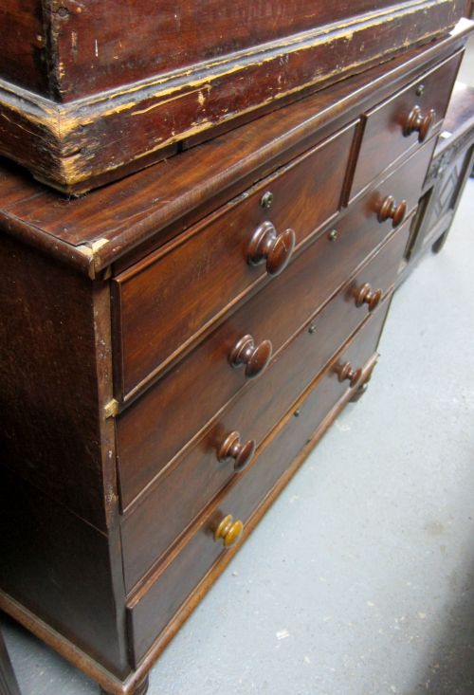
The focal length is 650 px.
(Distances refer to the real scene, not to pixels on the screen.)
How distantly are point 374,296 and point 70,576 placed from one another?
29.6 inches

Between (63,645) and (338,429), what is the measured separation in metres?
0.85

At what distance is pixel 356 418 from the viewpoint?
65.4 inches

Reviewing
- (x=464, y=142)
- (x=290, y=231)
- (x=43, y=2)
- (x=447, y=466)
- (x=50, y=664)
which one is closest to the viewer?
(x=43, y=2)

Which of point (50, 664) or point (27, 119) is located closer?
point (27, 119)

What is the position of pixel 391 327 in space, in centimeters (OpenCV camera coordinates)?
(47, -6, 196)

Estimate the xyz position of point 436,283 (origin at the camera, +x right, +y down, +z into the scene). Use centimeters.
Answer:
(67, -22, 218)

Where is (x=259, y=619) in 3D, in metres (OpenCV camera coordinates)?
(0.04, 0.51, 1.21)

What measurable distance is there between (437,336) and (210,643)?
1.17 metres

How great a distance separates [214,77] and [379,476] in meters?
1.14

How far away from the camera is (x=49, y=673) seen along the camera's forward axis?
110 cm

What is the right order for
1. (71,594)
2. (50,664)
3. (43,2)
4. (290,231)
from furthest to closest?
(50,664) > (71,594) > (290,231) > (43,2)

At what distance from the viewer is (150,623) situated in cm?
95

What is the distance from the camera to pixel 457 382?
1.80 metres

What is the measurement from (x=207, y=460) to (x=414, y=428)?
2.99 feet

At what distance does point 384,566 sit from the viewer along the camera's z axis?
1326 mm

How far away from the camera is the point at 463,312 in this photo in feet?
6.76

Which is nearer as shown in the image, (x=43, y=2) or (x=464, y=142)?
(x=43, y=2)

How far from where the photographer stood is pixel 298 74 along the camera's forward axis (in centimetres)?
70

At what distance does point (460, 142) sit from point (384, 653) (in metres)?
1.39

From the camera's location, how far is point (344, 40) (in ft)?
2.51

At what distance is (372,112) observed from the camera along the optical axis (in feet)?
2.90

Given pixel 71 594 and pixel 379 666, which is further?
pixel 379 666
